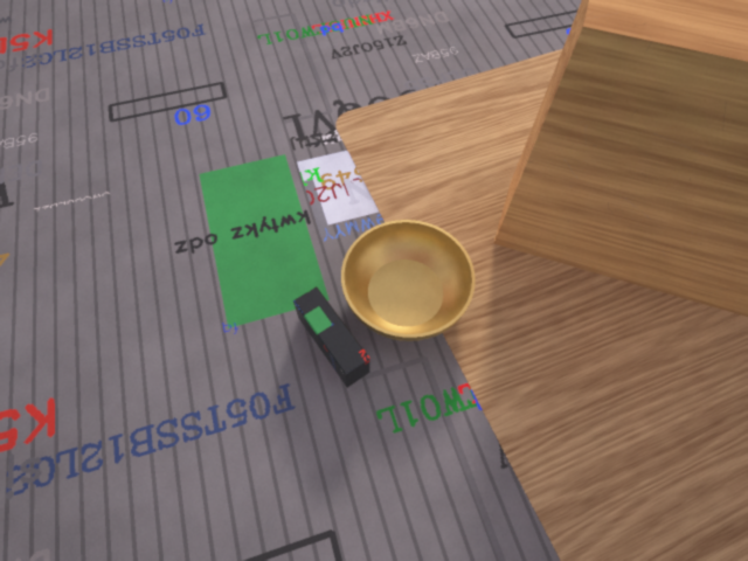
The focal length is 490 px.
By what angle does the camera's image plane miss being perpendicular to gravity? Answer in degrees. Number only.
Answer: 28
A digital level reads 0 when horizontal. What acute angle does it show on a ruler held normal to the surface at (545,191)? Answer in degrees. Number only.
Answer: 0
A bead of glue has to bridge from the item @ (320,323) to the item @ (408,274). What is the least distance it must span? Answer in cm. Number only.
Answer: 0.9
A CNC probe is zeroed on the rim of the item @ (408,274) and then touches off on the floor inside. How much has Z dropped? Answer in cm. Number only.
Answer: 2.4
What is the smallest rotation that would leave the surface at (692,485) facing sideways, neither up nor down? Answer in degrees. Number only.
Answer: 90
